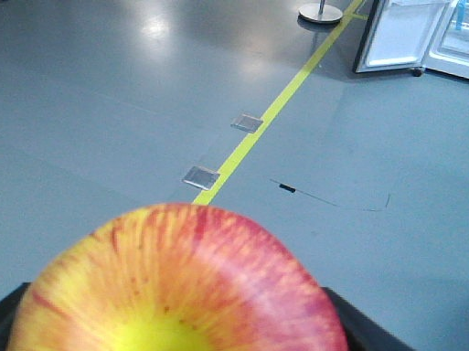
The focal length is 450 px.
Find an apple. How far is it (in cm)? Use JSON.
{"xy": [180, 330], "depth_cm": 8.8}
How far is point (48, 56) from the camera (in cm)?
251.3
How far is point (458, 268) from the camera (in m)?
1.50
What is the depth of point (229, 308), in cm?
8.8
